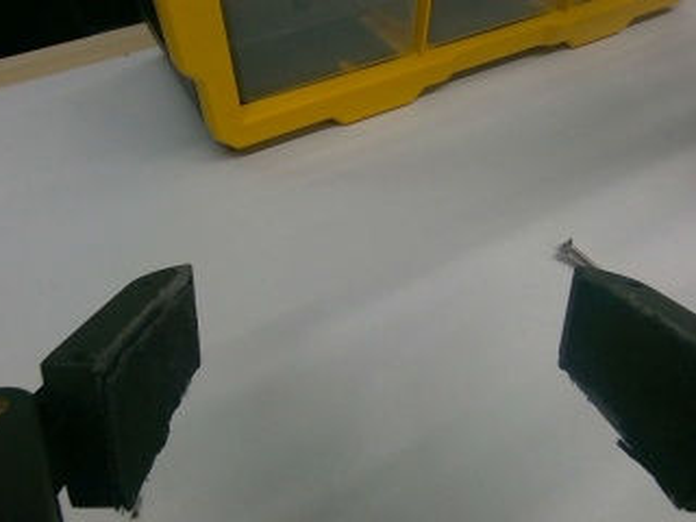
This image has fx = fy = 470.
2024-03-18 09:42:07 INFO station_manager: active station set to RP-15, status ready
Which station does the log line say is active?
RP-15

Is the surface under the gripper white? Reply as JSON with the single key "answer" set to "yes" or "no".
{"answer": "yes"}

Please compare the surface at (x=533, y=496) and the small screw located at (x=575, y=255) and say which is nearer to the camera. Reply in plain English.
The surface at (x=533, y=496) is the nearer one.

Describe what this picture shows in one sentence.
Two dark gripper fingers are held open over a white surface, with a small metal screw by the right finger and a yellow-framed case with clear panels at the top.

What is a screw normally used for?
Fastening things together

